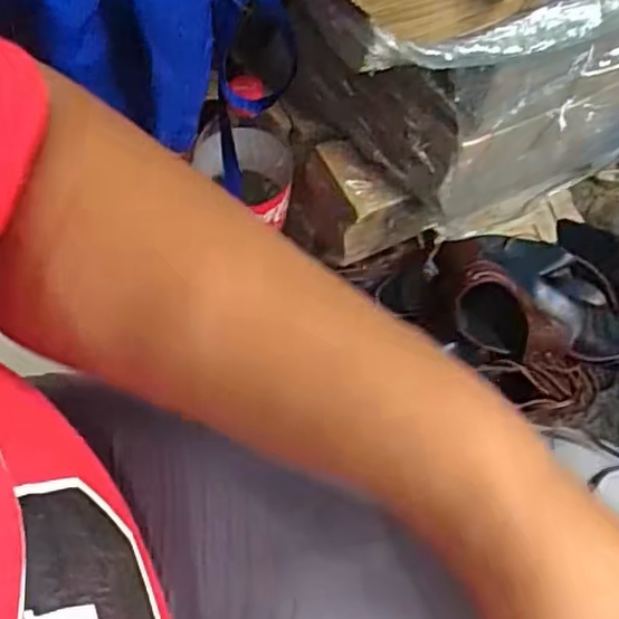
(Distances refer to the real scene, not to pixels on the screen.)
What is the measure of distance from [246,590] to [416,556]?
0.070 meters

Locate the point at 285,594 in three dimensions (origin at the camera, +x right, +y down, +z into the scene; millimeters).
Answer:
(-10, 114, 298)

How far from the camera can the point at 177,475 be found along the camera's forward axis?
12.22 inches

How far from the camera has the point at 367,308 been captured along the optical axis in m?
0.236

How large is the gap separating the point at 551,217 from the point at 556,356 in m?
0.217

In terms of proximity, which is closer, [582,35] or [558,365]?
[582,35]

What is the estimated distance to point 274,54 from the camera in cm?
52.9

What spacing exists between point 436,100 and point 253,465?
36.3cm

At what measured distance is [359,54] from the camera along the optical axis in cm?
44.2

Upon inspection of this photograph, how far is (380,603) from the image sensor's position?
297mm

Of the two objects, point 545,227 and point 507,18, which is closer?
point 507,18

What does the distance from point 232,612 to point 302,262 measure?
0.500 ft

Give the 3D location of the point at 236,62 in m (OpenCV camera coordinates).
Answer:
(-0.054, -0.182, 0.518)

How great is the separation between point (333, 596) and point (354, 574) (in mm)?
12

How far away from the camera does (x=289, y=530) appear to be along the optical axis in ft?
0.992

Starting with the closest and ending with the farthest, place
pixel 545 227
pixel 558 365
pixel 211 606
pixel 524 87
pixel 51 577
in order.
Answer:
pixel 51 577
pixel 211 606
pixel 524 87
pixel 558 365
pixel 545 227

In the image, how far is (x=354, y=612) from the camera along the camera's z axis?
29.6 cm

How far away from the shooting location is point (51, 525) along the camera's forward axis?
0.204 meters

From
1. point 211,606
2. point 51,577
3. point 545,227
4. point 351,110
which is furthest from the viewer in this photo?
point 545,227

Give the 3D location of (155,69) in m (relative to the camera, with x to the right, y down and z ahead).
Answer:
(-0.099, -0.154, 0.451)

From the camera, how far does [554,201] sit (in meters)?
0.914

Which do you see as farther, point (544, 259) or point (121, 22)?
point (544, 259)

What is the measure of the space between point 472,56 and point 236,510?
0.317 meters
